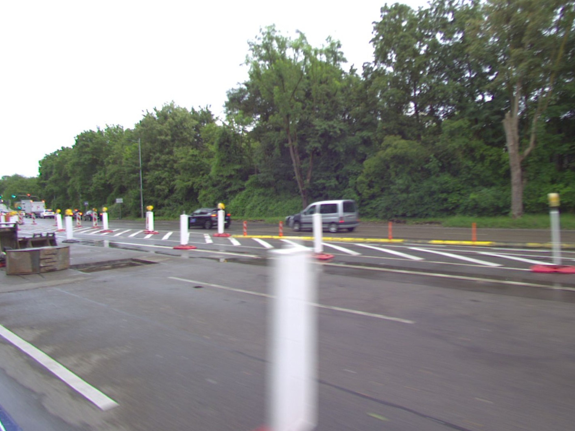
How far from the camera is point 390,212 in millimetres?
26790

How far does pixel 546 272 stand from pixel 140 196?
169ft

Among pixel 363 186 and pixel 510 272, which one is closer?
pixel 510 272

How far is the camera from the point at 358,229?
20518mm

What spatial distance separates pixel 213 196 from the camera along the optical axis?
42.7m

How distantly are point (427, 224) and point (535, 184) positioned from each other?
20.4 ft

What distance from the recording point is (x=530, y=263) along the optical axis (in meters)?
8.98

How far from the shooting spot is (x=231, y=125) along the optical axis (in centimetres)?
4483

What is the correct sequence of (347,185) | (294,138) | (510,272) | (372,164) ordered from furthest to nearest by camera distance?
1. (294,138)
2. (347,185)
3. (372,164)
4. (510,272)

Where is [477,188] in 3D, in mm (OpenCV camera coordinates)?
(11353, -1551, 23538)

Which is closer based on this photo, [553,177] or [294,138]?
[553,177]

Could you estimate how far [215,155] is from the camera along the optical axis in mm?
52181

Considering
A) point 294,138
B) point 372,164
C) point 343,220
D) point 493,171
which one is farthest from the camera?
point 294,138

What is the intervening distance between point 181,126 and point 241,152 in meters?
12.7

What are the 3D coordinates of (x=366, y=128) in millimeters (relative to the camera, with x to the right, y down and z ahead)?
(6072, -6443, 30492)

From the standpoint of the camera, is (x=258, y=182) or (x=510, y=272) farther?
(x=258, y=182)

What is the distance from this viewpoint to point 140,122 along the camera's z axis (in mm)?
61386

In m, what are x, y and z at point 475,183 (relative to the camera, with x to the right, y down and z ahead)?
(11.29, -1.87, 23.76)

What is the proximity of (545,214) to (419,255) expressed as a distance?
47.3 feet

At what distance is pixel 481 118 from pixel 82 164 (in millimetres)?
67923

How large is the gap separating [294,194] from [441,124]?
47.0ft

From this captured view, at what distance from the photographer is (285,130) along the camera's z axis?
101 feet

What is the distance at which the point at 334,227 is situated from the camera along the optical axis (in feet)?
70.0
